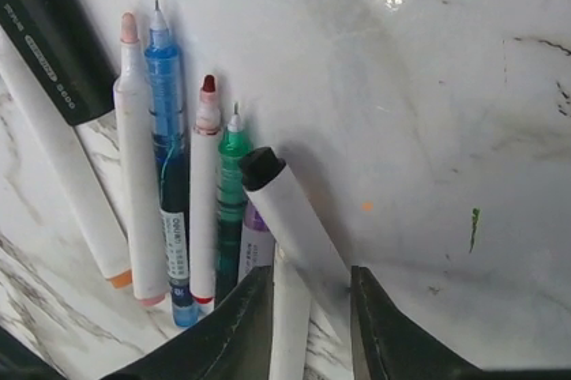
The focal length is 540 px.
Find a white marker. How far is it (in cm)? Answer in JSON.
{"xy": [131, 86], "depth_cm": 15.1}
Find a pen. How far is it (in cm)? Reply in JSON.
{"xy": [161, 52], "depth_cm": 14.3}
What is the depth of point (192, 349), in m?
0.089
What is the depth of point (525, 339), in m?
0.147
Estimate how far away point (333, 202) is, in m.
0.151
